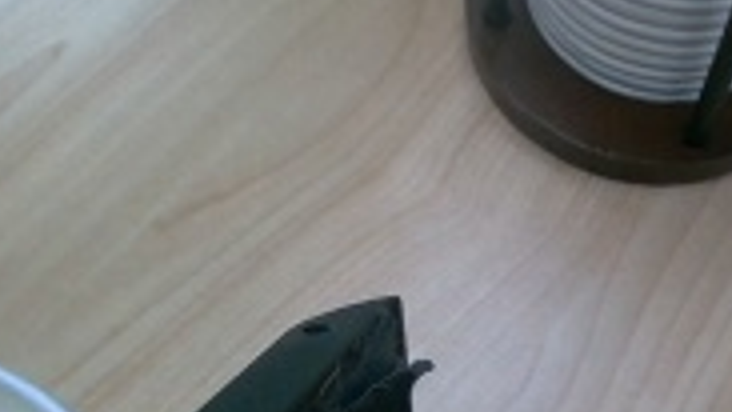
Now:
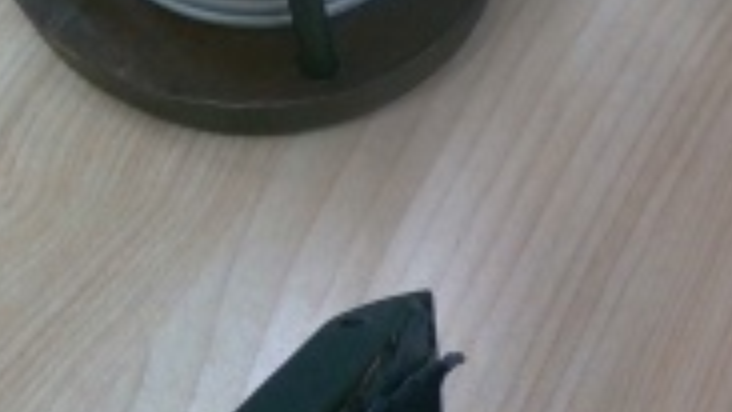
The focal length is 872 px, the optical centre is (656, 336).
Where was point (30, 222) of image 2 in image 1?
[467, 227]
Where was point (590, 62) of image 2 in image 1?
out of view
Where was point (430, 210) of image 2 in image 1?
out of view
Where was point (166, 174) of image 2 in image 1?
[565, 204]
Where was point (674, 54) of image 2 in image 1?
out of view
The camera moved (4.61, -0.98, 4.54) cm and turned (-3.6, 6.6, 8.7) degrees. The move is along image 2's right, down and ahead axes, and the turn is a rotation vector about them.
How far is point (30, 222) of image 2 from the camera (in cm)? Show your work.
In image 1: (467, 227)
Lens distortion: too large to triangulate
Depth by eye ≈ 17.3 cm
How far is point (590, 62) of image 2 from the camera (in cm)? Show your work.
In image 1: out of view, so can't triangulate
Depth by eye ≈ 21.1 cm
